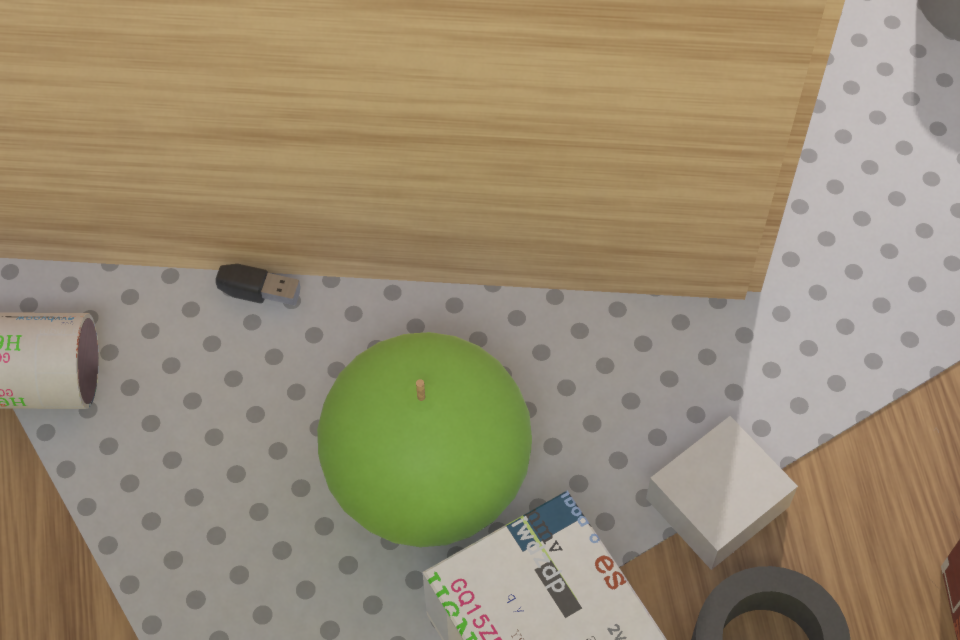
1. Say the depth of the plug at pixel 256,284.
24.3 inches.
2. Say the depth of pixel 726,384.
24.0 inches or so.
3. how far away is the block at pixel 720,492 from the camera in this shot
Maybe 22.5 inches.
4. Check: pixel 837,619 nearer than 40 inches to camera? True or false?
true
5. I want to know how far pixel 362,409 is from the camera.
I'd say 21.2 inches.
6. Pixel 928,62 farther than pixel 735,458 by?
I'd say 3.8 inches.
